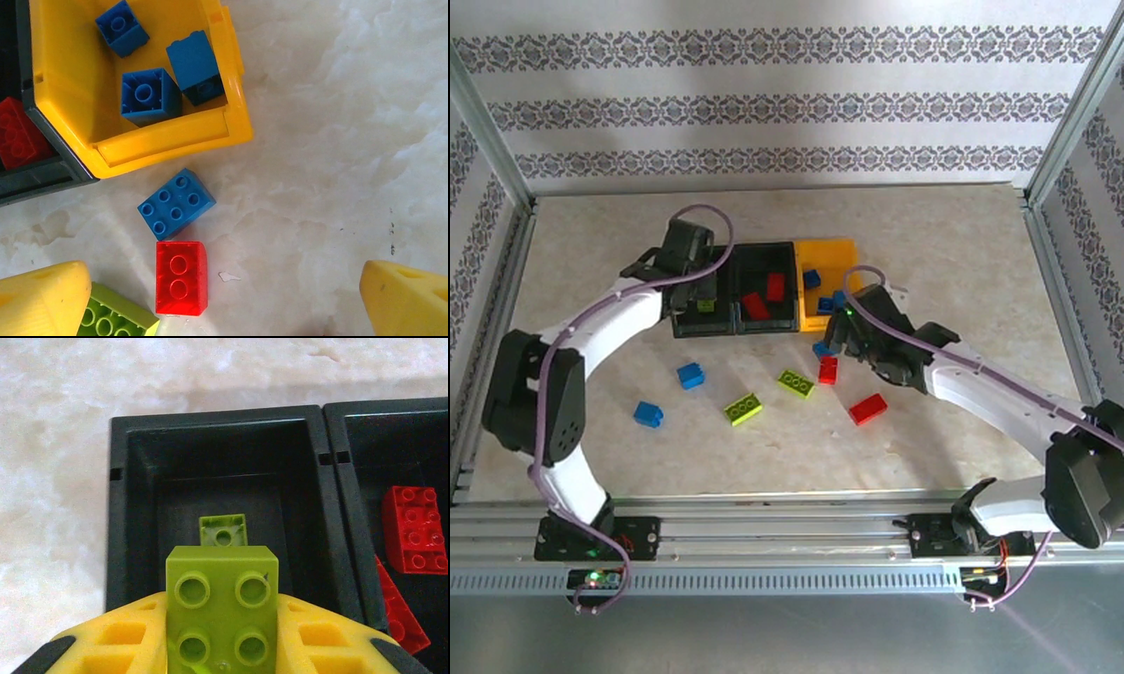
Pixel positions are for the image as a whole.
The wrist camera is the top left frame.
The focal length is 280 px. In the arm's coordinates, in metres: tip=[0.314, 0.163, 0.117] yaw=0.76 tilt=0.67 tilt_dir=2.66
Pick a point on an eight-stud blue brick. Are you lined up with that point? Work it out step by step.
Eight-stud blue brick: at (176, 203)
Going straight down, the gripper lands at: (262, 246)
Offset right in the picture ~ -0.059 m
Offset up in the picture ~ 0.030 m
Picture right, in the arm's axes = (cos(yaw), sin(yaw)) = (cos(0.76), sin(0.76)) = (0.725, 0.689)
Picture up, in the arm's axes = (-sin(yaw), cos(yaw)) = (-0.689, 0.725)
Move = offset right * picture right + offset up * picture up = -0.059 * (0.725, 0.689) + 0.030 * (-0.689, 0.725) = (-0.063, -0.019) m
Goal = tip + move = (0.314, 0.163) + (-0.063, -0.019) = (0.251, 0.144) m
Distance to move = sqrt((-0.063)**2 + (-0.019)**2) = 0.066 m
Lined up (within 0.02 m)? 0.066 >= 0.02, so no
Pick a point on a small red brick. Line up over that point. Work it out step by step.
Small red brick: at (180, 277)
Going straight down, the gripper lands at: (262, 246)
Offset right in the picture ~ -0.055 m
Offset up in the picture ~ -0.020 m
Picture right, in the arm's axes = (cos(yaw), sin(yaw)) = (cos(0.76), sin(0.76)) = (0.725, 0.689)
Picture up, in the arm's axes = (-sin(yaw), cos(yaw)) = (-0.689, 0.725)
Move = offset right * picture right + offset up * picture up = -0.055 * (0.725, 0.689) + (-0.020) * (-0.689, 0.725) = (-0.026, -0.052) m
Goal = tip + move = (0.314, 0.163) + (-0.026, -0.052) = (0.288, 0.111) m
Distance to move = sqrt((-0.026)**2 + (-0.052)**2) = 0.058 m
Lined up before the move (within 0.02 m)? 0.058 >= 0.02, so no
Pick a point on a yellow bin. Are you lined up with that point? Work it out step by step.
Yellow bin: at (174, 143)
Going straight down, the gripper lands at: (262, 246)
Offset right in the picture ~ -0.053 m
Offset up in the picture ~ 0.070 m
Picture right, in the arm's axes = (cos(yaw), sin(yaw)) = (cos(0.76), sin(0.76)) = (0.725, 0.689)
Picture up, in the arm's axes = (-sin(yaw), cos(yaw)) = (-0.689, 0.725)
Move = offset right * picture right + offset up * picture up = -0.053 * (0.725, 0.689) + 0.070 * (-0.689, 0.725) = (-0.087, 0.014) m
Goal = tip + move = (0.314, 0.163) + (-0.087, 0.014) = (0.227, 0.177) m
Distance to move = sqrt((-0.087)**2 + 0.014**2) = 0.088 m
Lined up (within 0.02 m)? 0.088 >= 0.02, so no
